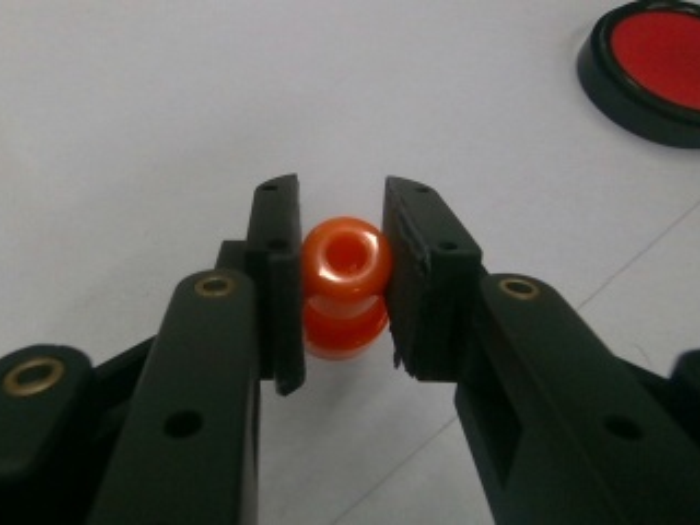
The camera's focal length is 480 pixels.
**depth from camera for the orange bead at (344, 287)
Give it in millimetres.**
About 101 millimetres

**Depth order question: does point (182, 337) come after point (283, 125) going away from the camera? Return a boolean.**
False

**Need depth of point (593, 176) from the camera. Give it in millimetres.**
About 175 millimetres

**hey which is further back, point (219, 22) or point (84, 482)**
Point (219, 22)

